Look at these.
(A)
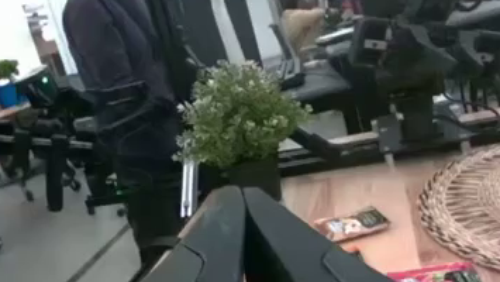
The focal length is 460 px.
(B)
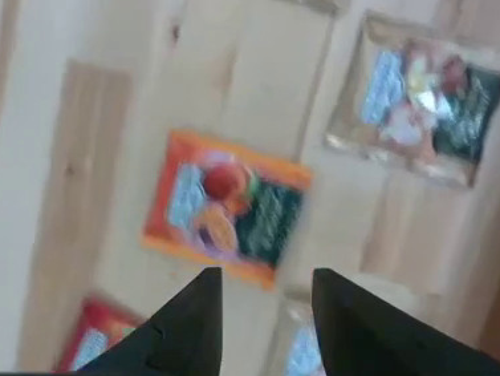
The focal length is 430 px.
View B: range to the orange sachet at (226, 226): 23 cm.
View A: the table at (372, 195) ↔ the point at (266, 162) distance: 15 cm.
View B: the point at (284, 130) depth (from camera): 22 cm.
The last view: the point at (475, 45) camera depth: 21 cm.
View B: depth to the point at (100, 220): 24 cm.
